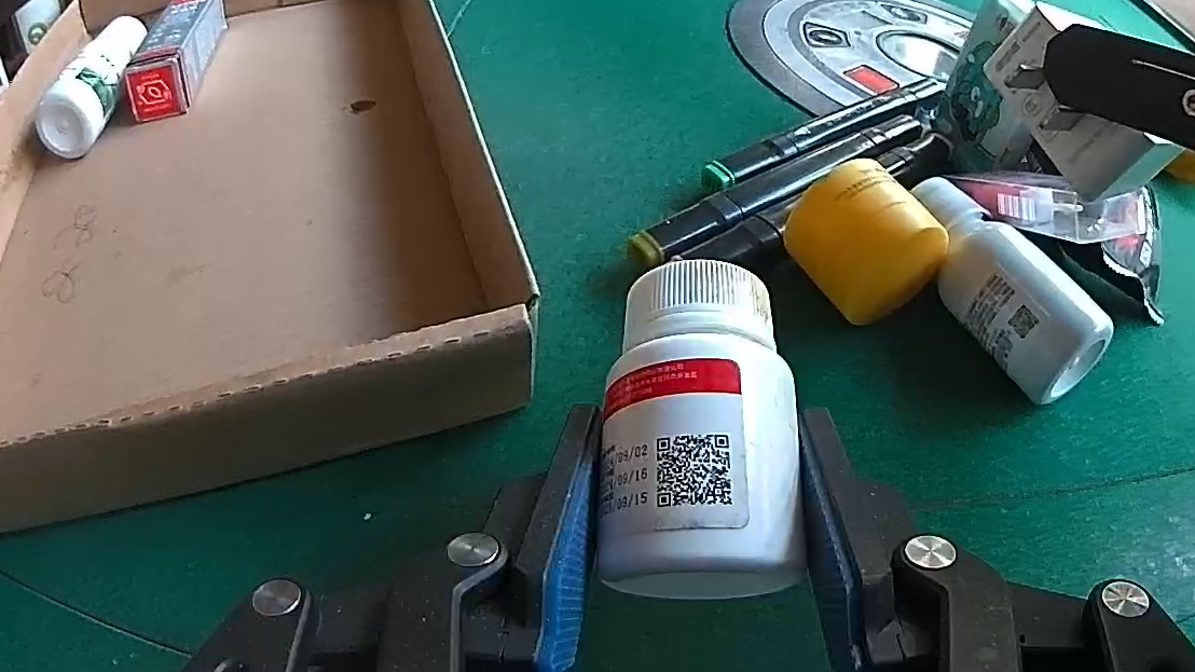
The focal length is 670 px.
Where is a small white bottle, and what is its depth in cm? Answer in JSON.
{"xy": [701, 425], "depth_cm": 9.6}
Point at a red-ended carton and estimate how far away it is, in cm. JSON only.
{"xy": [162, 80], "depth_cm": 20.1}
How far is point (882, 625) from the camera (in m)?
0.069
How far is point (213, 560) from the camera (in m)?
0.117
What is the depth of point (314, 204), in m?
0.196
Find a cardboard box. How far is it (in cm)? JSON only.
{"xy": [287, 274], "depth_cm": 17.4}
